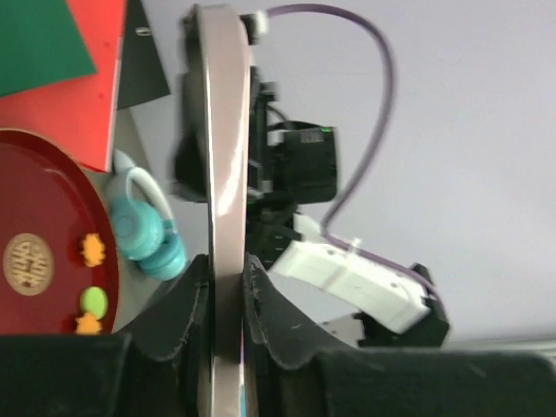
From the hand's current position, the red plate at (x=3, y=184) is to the left.
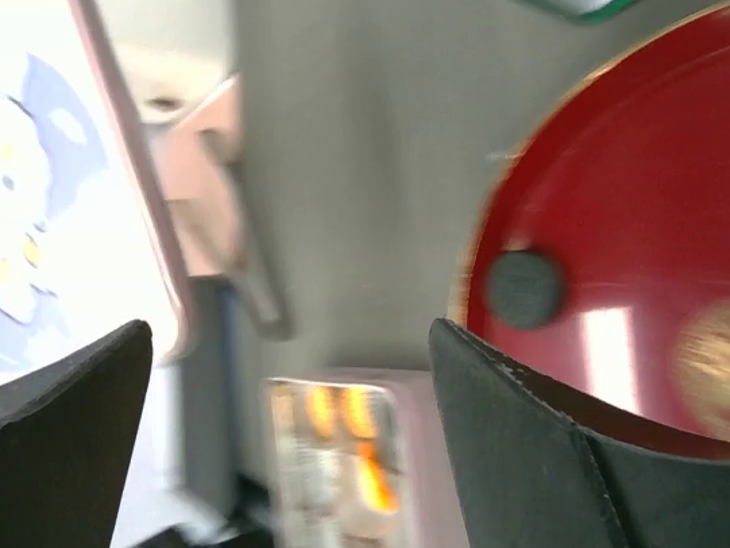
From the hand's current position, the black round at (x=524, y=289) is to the right.
